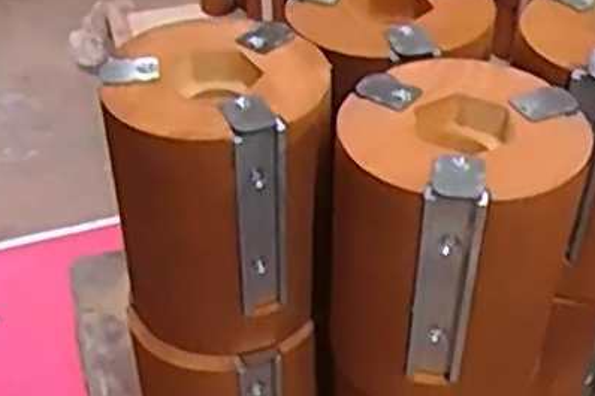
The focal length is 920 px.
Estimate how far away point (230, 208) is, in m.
0.31
